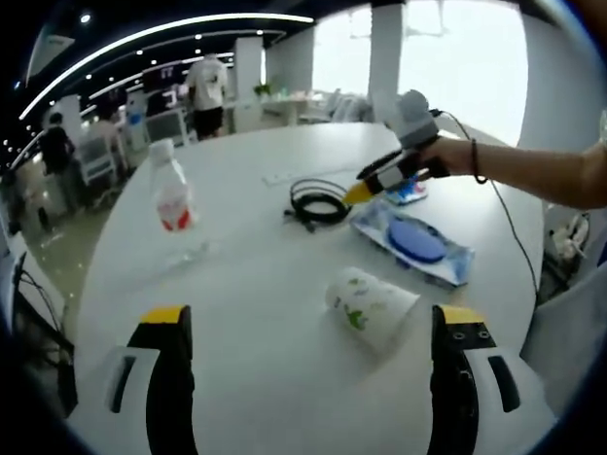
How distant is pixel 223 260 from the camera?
0.913 ft

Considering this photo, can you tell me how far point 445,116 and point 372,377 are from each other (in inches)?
102.59

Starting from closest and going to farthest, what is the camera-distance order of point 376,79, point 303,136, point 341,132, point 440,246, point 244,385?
point 244,385 → point 440,246 → point 303,136 → point 341,132 → point 376,79

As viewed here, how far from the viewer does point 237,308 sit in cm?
22.0

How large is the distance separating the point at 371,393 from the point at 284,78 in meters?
6.04

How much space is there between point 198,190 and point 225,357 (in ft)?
1.28

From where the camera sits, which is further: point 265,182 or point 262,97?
point 262,97

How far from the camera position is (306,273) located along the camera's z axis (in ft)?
0.87

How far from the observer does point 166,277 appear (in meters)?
0.24

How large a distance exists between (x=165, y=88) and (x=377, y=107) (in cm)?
270.7

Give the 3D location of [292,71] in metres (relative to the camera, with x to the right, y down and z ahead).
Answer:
(-0.315, -3.923, 4.119)

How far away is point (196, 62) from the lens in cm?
157.2

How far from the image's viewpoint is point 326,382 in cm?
15.5

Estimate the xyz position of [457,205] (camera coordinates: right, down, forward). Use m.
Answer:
(0.385, -0.052, 0.410)

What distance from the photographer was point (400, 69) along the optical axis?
1.92 meters

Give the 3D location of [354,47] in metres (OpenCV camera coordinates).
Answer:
(0.833, -3.022, 2.394)

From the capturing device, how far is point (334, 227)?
34.0 cm

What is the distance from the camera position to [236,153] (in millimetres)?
644

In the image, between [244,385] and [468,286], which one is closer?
[244,385]

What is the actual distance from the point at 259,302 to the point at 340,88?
300.7cm

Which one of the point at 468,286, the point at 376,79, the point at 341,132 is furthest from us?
the point at 376,79

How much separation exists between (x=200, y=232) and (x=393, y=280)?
31.0 cm

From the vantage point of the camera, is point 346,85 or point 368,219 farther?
point 346,85
